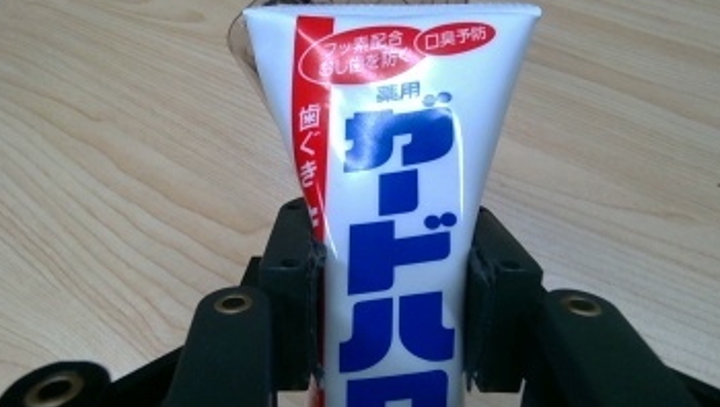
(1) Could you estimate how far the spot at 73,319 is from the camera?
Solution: I'd say 20.6 cm.
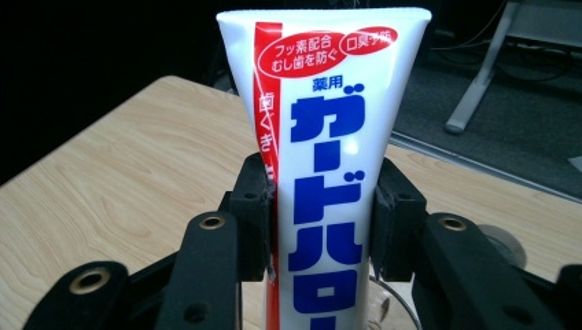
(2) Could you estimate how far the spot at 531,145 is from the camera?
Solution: I'd say 111.3 cm.
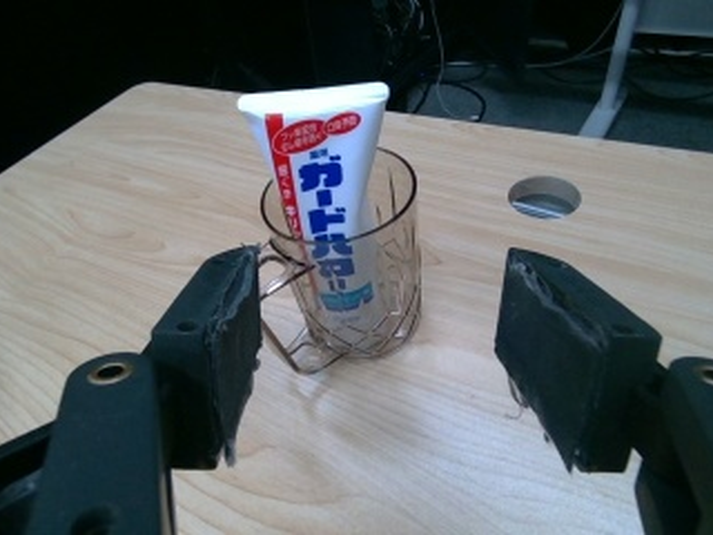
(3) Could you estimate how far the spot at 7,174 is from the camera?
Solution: I'd say 51.7 cm.
